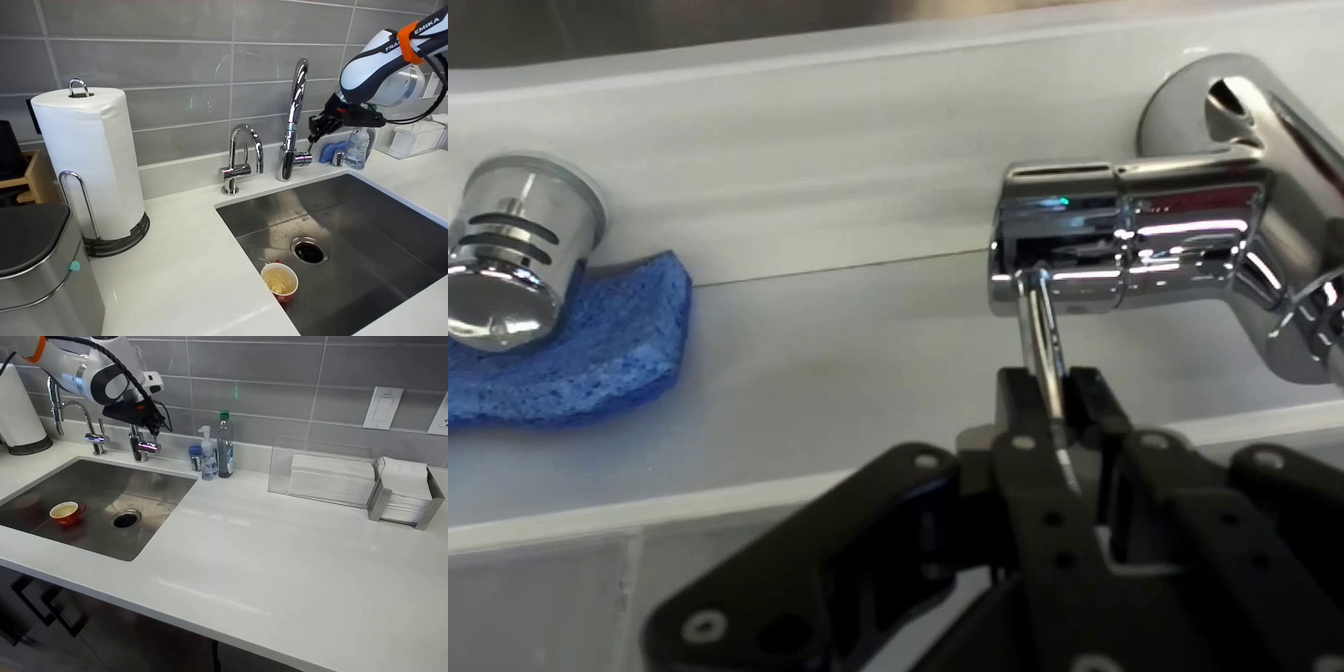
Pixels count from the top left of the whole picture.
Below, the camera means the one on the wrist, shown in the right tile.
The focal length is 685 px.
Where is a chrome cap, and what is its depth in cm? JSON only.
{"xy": [494, 289], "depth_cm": 20.8}
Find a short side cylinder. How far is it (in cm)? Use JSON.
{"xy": [1114, 239], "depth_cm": 20.1}
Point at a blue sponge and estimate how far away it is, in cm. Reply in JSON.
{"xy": [629, 326], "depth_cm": 23.8}
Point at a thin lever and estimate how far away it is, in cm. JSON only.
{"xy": [1037, 322], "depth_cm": 18.9}
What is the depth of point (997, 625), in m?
0.09
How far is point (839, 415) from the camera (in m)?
0.24
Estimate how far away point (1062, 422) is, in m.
0.16
